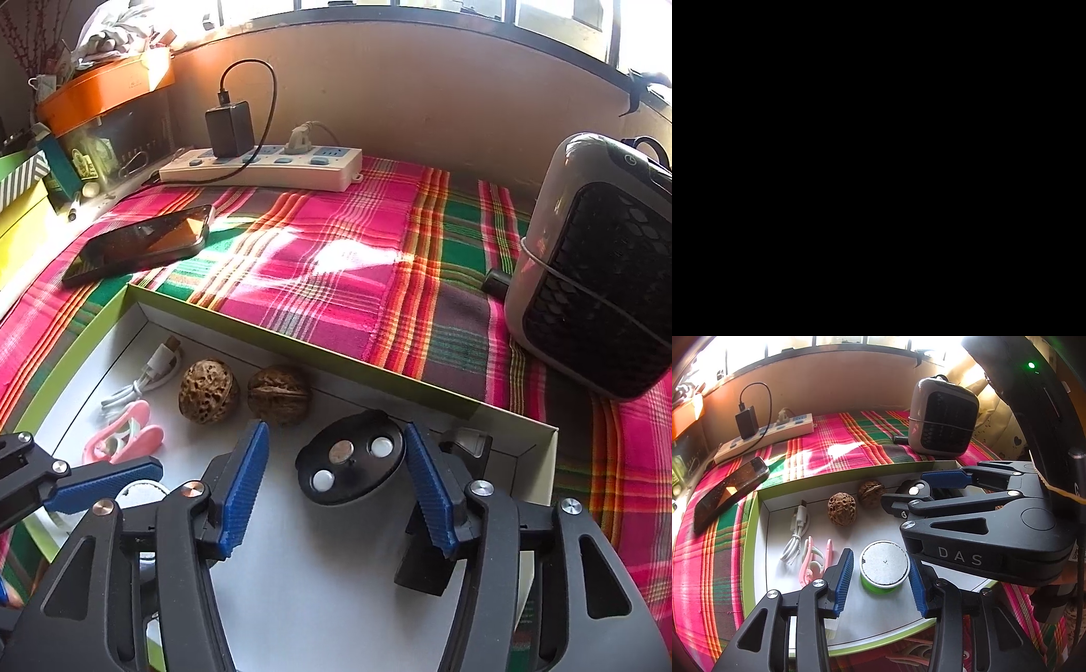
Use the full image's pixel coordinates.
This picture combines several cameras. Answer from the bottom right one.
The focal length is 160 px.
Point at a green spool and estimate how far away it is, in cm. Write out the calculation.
Position in the image: (884, 567)
Edges: (859, 568), (910, 565)
Span in the image = √((910 - 859)² + (568 - 565)²) = 51 px
Actual span ≈ 3.3 cm
Distance = focal length × actual span / span in the image = 160 × 3.3 / 51 = 10.4 cm
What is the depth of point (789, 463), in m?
0.20
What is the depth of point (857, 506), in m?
0.17
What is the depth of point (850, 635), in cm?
9.0
